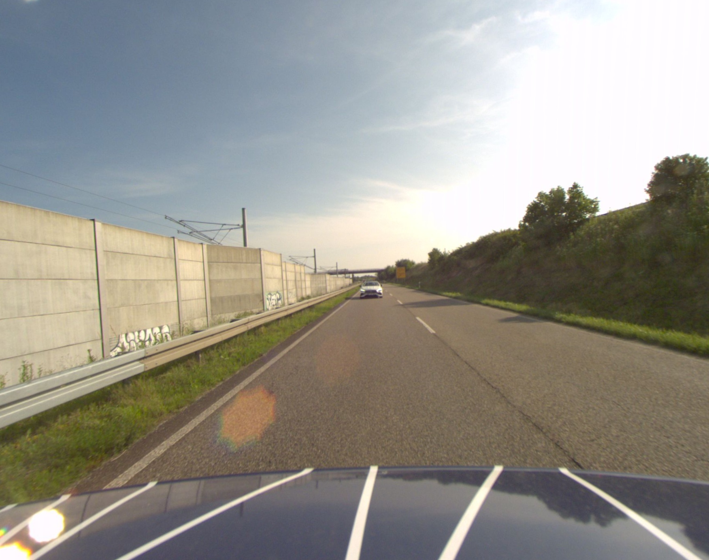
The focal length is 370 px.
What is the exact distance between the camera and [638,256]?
1492 cm

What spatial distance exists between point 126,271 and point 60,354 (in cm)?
405

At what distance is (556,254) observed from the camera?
23545 mm

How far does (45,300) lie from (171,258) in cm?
688

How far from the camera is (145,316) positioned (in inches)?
607

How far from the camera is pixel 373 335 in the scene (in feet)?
35.7

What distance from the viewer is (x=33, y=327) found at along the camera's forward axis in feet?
34.7

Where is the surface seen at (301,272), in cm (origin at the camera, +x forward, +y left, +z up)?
(4840, 683, 97)

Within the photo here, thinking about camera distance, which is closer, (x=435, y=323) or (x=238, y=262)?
(x=435, y=323)

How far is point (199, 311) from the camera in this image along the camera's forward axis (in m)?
20.1

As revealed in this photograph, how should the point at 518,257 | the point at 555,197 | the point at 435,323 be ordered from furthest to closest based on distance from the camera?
the point at 518,257
the point at 555,197
the point at 435,323

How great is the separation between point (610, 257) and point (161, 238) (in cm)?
2043

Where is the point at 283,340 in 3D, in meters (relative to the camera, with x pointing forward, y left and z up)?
(10.53, 1.98, -1.71)

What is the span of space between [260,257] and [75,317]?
13881 millimetres

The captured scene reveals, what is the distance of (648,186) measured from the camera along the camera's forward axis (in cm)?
1857

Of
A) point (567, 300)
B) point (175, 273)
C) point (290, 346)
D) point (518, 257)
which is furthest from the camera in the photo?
point (518, 257)

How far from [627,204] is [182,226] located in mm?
29380

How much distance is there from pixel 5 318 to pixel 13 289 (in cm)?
79

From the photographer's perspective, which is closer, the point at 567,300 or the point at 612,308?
the point at 612,308

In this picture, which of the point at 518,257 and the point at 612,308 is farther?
the point at 518,257

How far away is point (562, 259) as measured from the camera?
2207cm

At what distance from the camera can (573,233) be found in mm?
25119

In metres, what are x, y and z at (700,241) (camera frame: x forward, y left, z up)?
(12.15, -12.03, 1.35)
